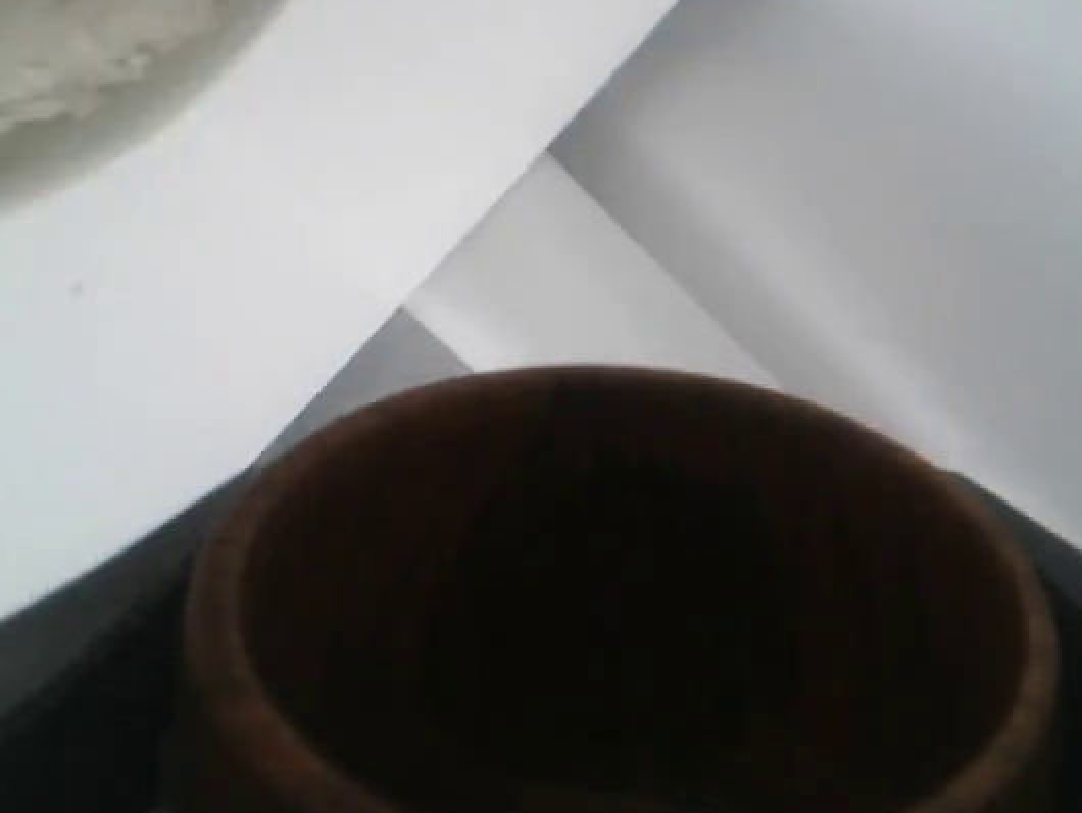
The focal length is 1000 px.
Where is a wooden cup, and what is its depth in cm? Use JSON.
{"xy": [609, 622], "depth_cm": 12.5}
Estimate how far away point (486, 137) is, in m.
0.346
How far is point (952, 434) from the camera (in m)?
0.364
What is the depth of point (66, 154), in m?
0.140
